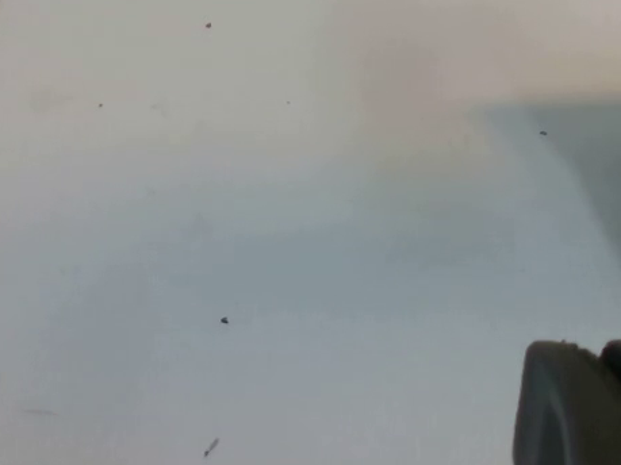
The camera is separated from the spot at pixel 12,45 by 48.2 cm.
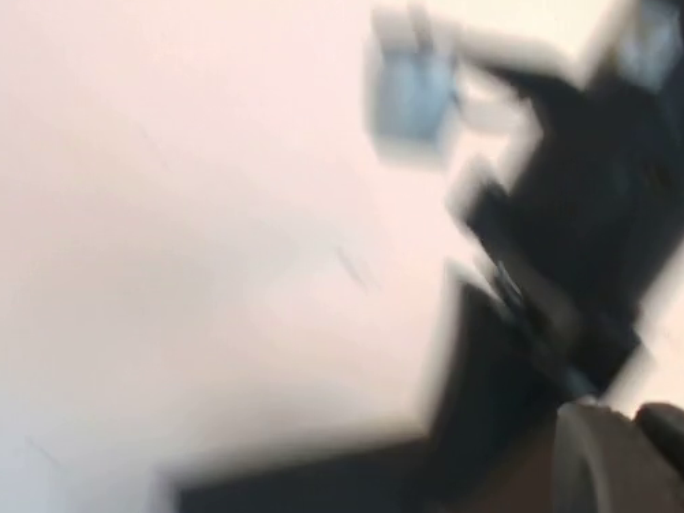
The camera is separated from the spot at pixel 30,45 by 52.2 cm.
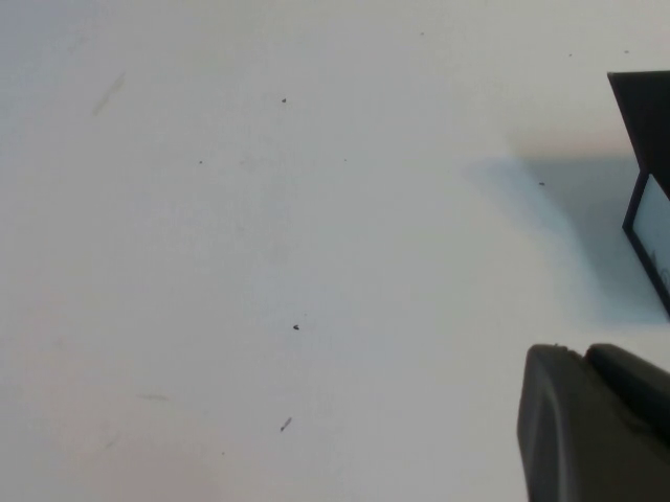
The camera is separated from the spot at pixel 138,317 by 33.4 cm.
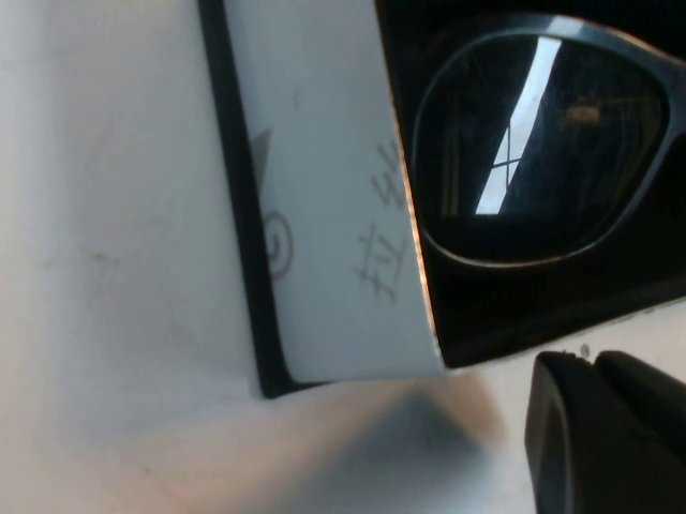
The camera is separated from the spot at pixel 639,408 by 9.2 cm.
